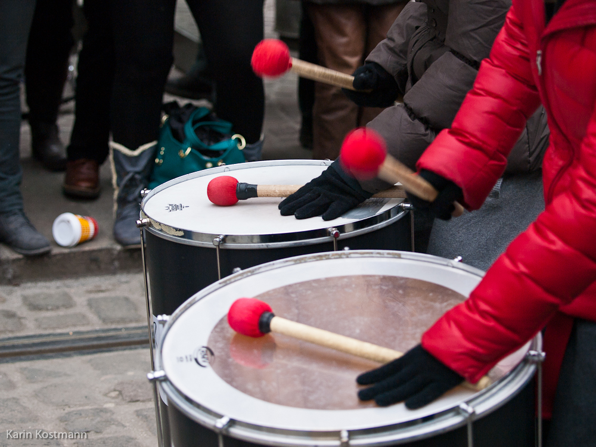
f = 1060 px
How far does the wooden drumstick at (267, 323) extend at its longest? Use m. Around 0.400 meters.
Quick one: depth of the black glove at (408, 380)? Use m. Around 1.459 meters.
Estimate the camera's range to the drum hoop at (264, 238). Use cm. Around 184.2 centimeters.
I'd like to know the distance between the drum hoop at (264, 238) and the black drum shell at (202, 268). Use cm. Around 13.1 centimeters.
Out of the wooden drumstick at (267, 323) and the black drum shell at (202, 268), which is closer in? The wooden drumstick.
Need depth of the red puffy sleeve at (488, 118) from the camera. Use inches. Around 66.3 inches.
